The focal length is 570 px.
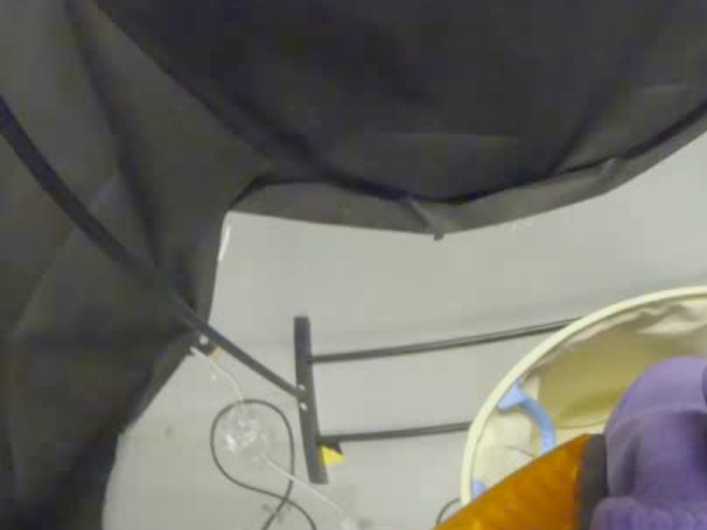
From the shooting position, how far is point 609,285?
2.804 feet

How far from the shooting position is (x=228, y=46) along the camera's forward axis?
84.3 cm

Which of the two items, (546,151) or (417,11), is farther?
(546,151)

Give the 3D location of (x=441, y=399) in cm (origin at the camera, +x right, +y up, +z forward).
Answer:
(11.9, -23.3, 83.7)

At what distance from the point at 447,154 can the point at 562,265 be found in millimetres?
304

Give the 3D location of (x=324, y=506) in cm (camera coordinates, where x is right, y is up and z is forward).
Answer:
(-8.8, -41.6, 80.1)

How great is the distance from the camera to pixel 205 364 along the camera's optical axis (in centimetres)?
100.5

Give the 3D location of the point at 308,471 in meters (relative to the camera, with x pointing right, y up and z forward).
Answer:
(-0.102, -0.356, 0.824)

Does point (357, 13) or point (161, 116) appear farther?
point (161, 116)

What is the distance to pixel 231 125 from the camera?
98.3 centimetres

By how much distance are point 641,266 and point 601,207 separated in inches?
6.34

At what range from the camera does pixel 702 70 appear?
0.797 m

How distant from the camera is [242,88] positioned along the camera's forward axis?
909mm

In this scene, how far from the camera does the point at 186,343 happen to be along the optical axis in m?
1.031

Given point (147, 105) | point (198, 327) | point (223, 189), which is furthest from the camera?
point (223, 189)

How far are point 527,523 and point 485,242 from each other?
2.943 feet

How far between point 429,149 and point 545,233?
268 millimetres

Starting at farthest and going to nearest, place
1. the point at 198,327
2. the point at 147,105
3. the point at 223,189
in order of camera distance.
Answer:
the point at 223,189, the point at 147,105, the point at 198,327

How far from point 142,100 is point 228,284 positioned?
401 millimetres

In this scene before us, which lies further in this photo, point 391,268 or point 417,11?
point 391,268

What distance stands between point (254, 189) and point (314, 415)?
53.8cm

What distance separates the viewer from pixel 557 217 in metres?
0.961

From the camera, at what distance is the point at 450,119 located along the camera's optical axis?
918 mm
